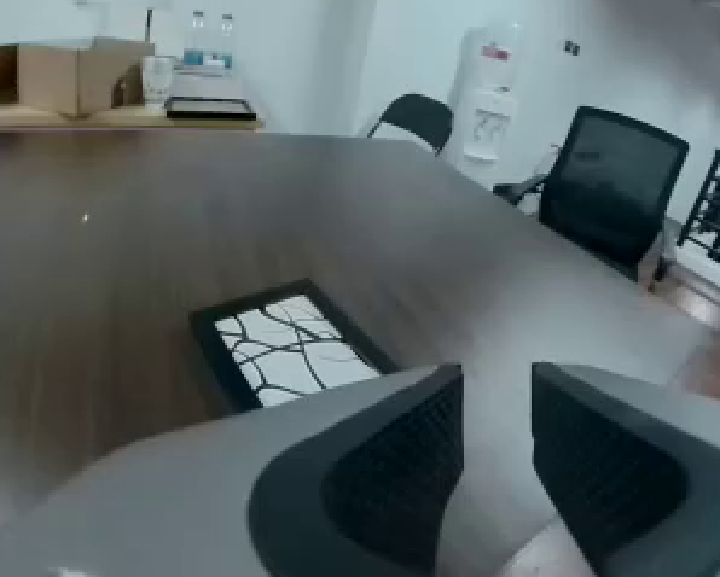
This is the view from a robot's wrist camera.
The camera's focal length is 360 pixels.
What depth does the camera see the surface at 170,220 at?
(1) 27.5 cm
(2) 18.8 cm
(3) 40.5 cm
(3)

What depth does the camera see the surface at 585,307 at?
(1) 35.2 cm
(2) 21.5 cm
(1)

What depth does the camera see the surface at 617,146 at?
(1) 92.0 cm
(2) 44.1 cm
(1)

What depth does the camera see the surface at 556,95 at?
(1) 132.3 cm
(2) 208.6 cm
(2)

What depth does the camera see the surface at 312,199 at?
(1) 30.3 cm
(2) 18.5 cm
(3) 81.3 cm
(4) 49.7 cm
(4)

What depth does the camera see the surface at 339,66 at?
(1) 907.3 cm
(2) 157.3 cm
(3) 505.9 cm
(4) 282.1 cm
(2)

